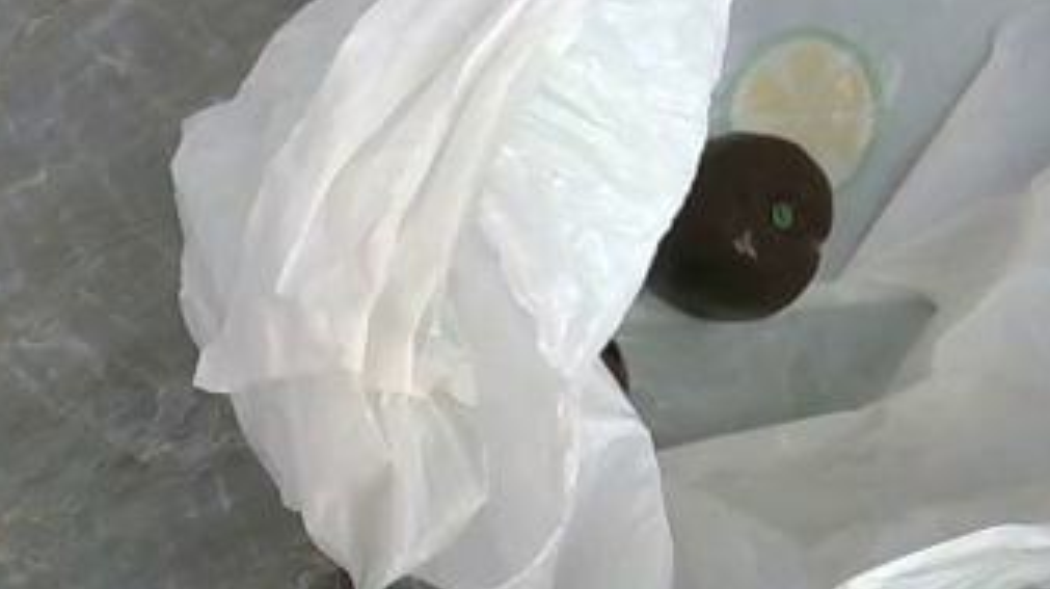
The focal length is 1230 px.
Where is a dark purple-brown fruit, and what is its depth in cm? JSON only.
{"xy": [749, 225], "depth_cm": 39.6}
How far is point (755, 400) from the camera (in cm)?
44.1
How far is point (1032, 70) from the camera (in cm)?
41.7
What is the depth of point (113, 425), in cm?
41.0
